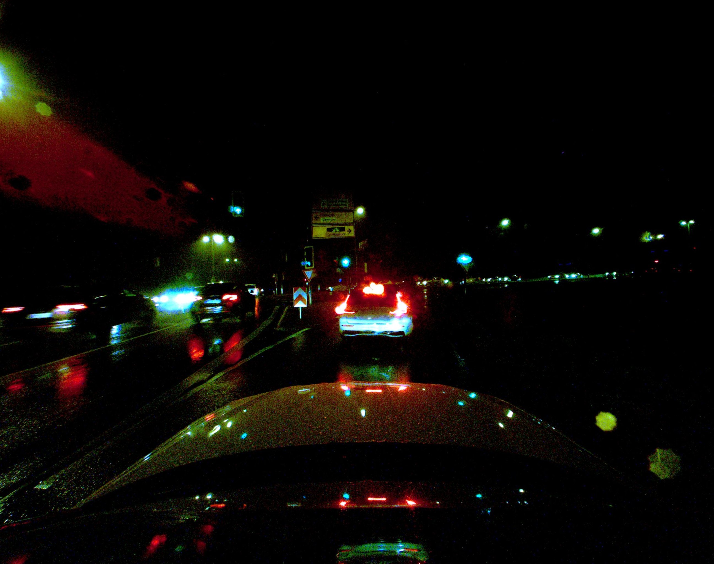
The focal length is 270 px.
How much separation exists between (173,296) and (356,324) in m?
8.04

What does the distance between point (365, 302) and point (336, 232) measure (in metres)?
10.1

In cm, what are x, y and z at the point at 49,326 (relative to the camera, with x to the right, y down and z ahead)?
(-804, 117, 687)

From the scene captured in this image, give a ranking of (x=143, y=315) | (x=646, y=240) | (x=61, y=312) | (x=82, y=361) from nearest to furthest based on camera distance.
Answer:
(x=82, y=361)
(x=61, y=312)
(x=143, y=315)
(x=646, y=240)

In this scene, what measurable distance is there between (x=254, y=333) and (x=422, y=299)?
12534 millimetres

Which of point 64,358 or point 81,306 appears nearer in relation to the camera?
point 64,358

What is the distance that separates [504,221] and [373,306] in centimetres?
4214

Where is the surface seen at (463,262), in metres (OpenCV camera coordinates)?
(7.41, -1.30, 19.56)

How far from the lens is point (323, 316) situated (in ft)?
34.9

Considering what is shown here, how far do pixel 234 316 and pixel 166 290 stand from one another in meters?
2.90

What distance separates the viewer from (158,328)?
362 inches

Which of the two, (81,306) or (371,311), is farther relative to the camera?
(81,306)

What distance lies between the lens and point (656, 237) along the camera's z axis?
931 inches

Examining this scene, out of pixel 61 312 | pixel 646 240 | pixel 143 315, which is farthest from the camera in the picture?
pixel 646 240

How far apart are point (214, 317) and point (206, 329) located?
585 mm

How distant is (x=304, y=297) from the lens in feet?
33.6

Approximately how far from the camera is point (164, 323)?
1044 cm

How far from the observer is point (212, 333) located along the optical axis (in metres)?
8.16

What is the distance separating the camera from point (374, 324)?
6004 mm

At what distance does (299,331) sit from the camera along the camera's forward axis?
320 inches

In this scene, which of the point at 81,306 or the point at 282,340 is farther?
the point at 81,306

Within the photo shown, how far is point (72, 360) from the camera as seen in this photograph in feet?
18.1

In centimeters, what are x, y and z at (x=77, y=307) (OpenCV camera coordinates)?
(-780, 72, 733)
